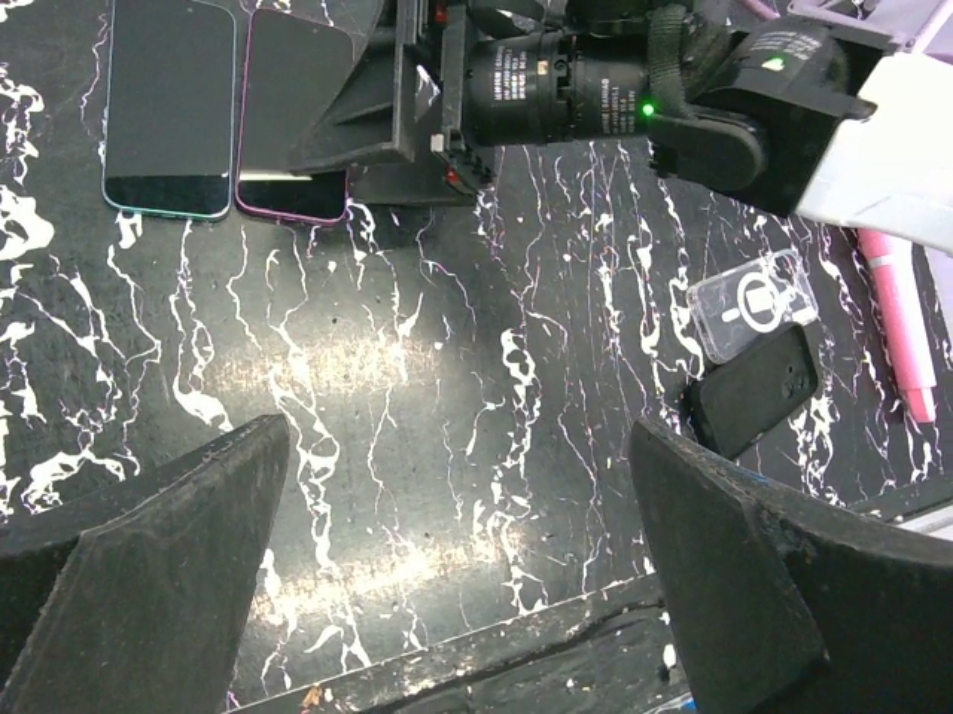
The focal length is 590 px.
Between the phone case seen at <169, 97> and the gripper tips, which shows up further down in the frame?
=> The gripper tips.
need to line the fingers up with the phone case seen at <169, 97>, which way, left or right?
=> Left.
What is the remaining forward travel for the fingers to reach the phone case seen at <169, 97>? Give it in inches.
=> 11.0 in.
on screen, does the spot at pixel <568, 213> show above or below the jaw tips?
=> Above.
